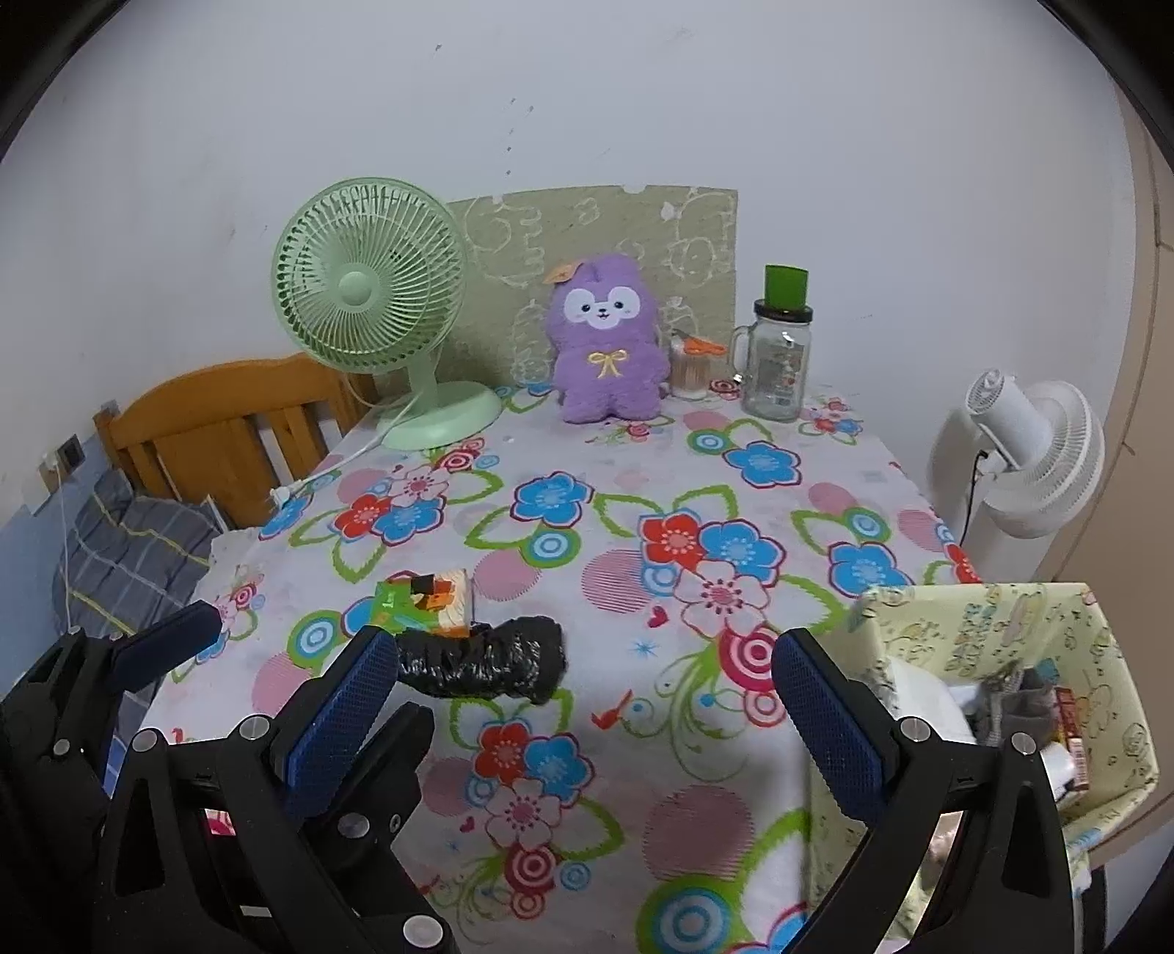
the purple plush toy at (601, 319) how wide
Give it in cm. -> Around 12.2 cm, I'd say.
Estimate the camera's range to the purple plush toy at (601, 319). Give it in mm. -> It's about 500 mm away.
